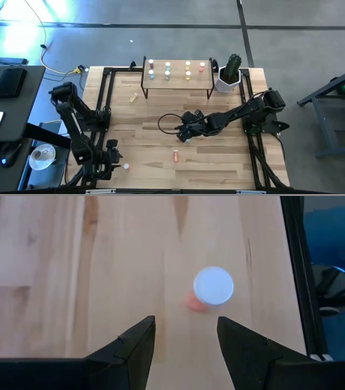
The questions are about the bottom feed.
Can you tell how far the spot at pixel (196, 324) is from the camera? A rough figure will do. Somewhere near 18 centimetres.
How far away does the small pink bottle at pixel (207, 293) sit from the point where this was shot? A rough figure will do. Estimated at 11 centimetres.
How far away does the spot at pixel (115, 280) sit from the point where this was shot? A rough figure will do. 18 centimetres from the camera.
How far is it from the small pink bottle at pixel (207, 293) over to the spot at pixel (115, 280)? A rough figure will do. 11 centimetres or so.
Camera distance of the spot at pixel (279, 314)? A rough figure will do. Depth: 19 centimetres.
In the actual world, the spot at pixel (276, 285) is how far from the spot at pixel (94, 239)? A rough figure will do. About 21 centimetres, straight-line.
I want to know how far the spot at pixel (194, 246) is from the spot at pixel (196, 324). A rough figure will do. Around 9 centimetres.
I want to know how far the spot at pixel (94, 239) is from the camera. A rough figure will do. The depth is 19 centimetres.
